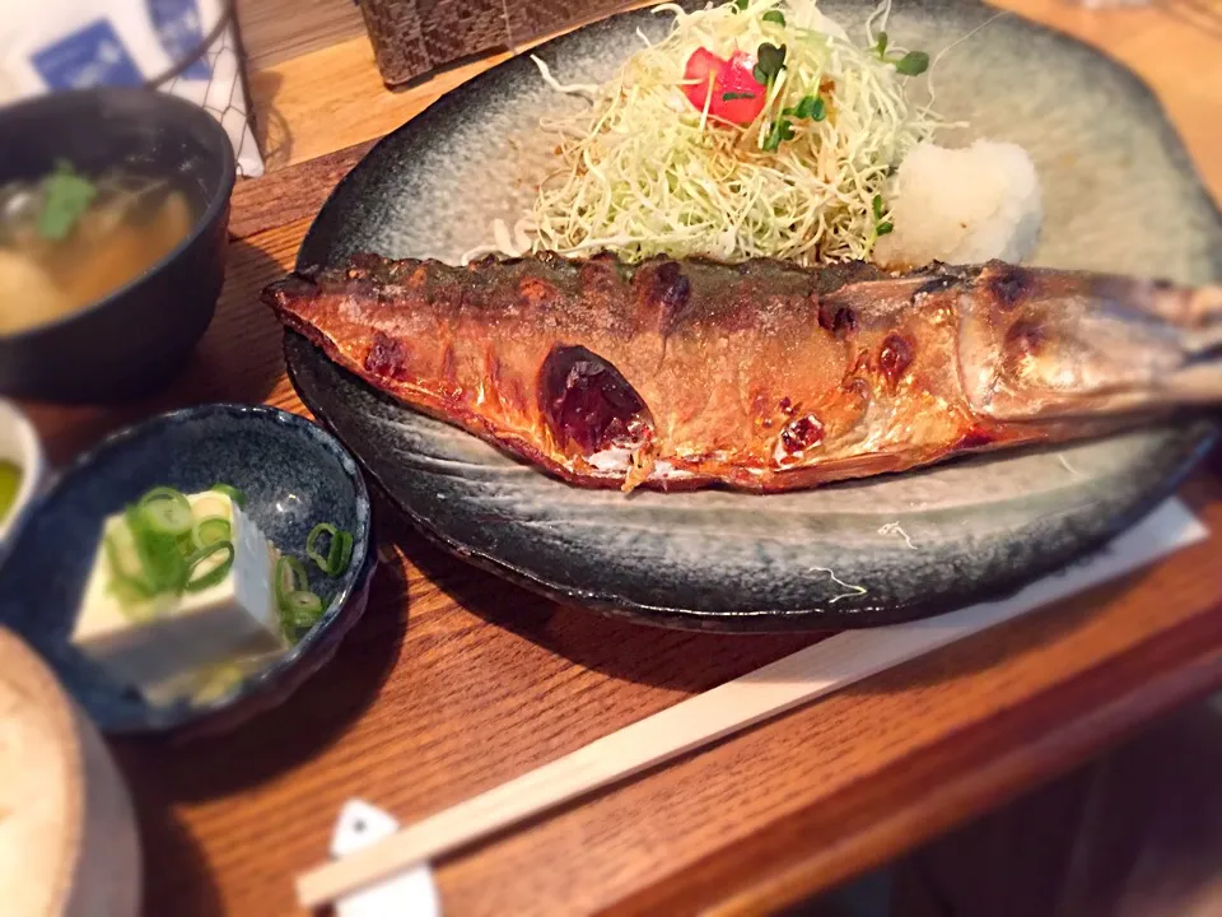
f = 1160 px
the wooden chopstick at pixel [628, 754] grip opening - 1 cm
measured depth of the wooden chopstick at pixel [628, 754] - 26 cm
